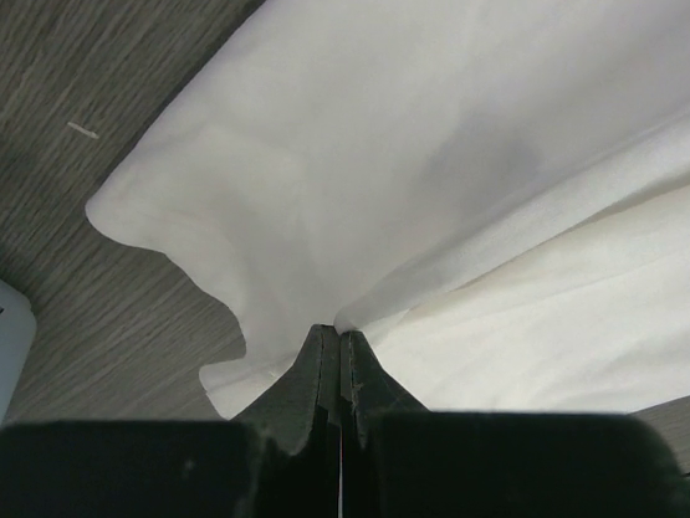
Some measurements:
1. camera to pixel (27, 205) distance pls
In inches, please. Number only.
8
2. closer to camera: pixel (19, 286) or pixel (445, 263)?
pixel (445, 263)
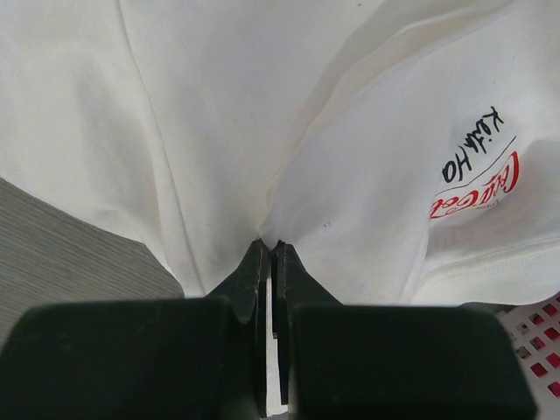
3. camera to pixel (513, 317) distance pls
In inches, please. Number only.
9
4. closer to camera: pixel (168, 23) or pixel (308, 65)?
pixel (168, 23)
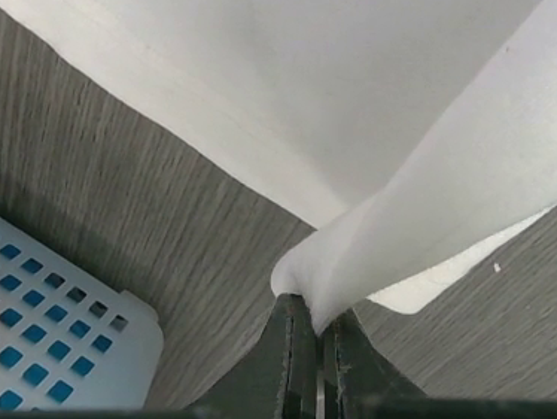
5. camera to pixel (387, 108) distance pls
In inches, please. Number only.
7
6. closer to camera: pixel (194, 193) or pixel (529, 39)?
pixel (529, 39)
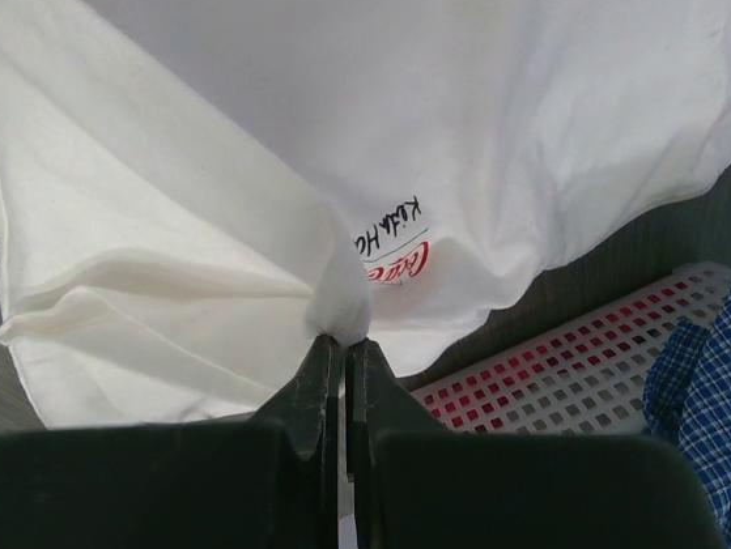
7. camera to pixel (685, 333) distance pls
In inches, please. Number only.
10
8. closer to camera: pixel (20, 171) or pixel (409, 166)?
pixel (20, 171)
